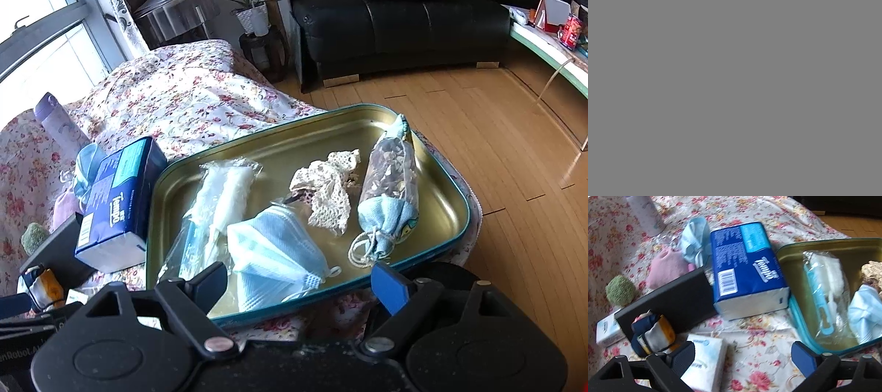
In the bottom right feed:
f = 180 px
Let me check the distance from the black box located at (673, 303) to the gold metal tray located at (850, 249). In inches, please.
Around 14.3 inches

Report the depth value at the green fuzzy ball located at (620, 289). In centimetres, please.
Around 30.2 centimetres

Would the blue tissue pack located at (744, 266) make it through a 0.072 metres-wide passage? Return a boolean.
False

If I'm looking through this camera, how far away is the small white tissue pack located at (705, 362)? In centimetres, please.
Around 22.0 centimetres

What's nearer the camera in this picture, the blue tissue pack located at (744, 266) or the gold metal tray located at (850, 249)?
The blue tissue pack

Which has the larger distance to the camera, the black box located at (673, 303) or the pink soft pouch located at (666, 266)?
The pink soft pouch

